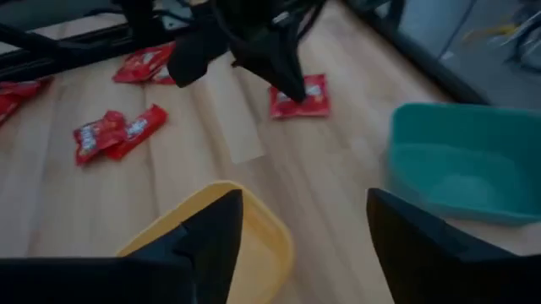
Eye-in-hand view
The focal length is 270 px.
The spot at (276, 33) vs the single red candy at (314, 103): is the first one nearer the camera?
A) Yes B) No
A
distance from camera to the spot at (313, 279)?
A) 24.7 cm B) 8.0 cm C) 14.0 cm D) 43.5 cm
A
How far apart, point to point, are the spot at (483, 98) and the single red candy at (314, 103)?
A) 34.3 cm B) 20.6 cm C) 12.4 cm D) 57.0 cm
B
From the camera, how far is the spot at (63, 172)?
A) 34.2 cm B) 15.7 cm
A
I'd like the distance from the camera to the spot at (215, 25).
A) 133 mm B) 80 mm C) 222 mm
C
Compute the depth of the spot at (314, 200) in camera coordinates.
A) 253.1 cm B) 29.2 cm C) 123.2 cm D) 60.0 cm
B
